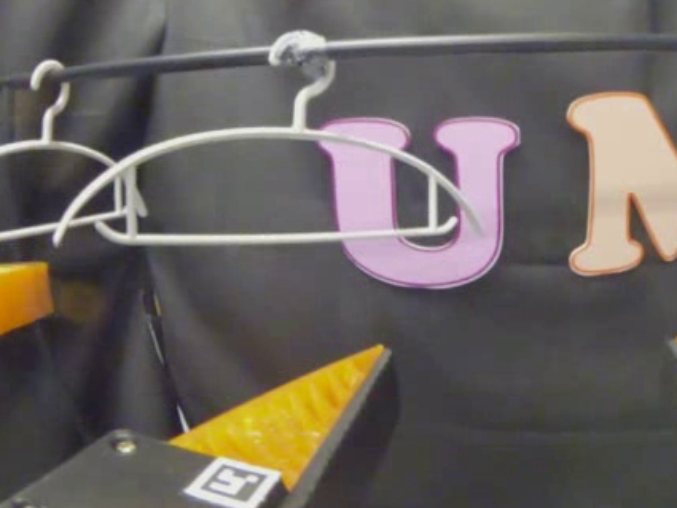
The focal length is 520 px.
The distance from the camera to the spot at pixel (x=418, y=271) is 768 millimeters.
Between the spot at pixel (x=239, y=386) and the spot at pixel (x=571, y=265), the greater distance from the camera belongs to the spot at pixel (x=239, y=386).
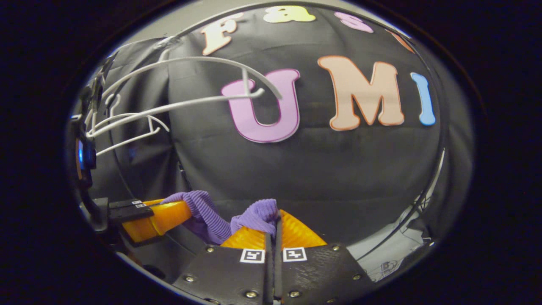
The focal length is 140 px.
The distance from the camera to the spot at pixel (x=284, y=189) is 521 millimeters.
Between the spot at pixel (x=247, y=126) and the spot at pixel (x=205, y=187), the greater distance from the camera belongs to the spot at pixel (x=205, y=187).
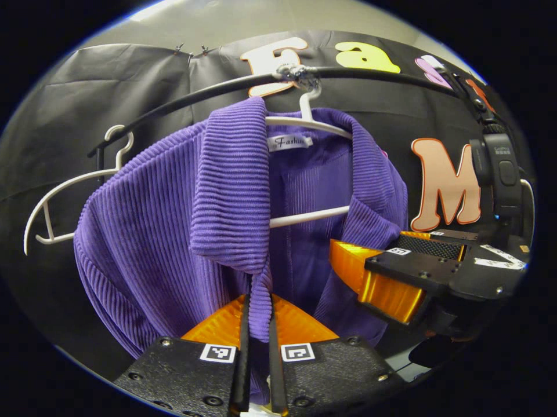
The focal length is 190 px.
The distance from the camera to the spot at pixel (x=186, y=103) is 170 millimeters.
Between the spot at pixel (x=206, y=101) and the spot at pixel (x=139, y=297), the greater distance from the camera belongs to the spot at pixel (x=206, y=101).
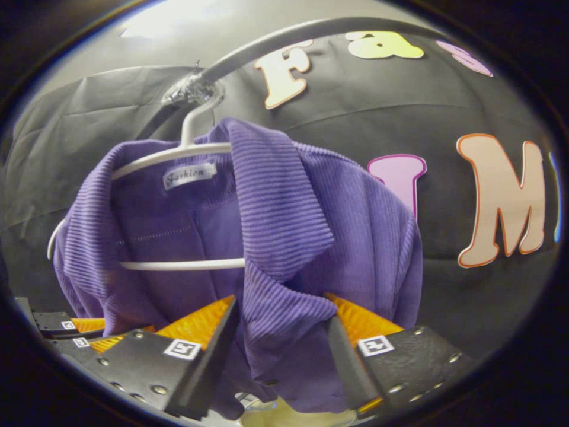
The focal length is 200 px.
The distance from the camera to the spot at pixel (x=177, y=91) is 113 millimeters.
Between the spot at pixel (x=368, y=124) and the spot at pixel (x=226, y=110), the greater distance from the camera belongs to the spot at pixel (x=226, y=110).
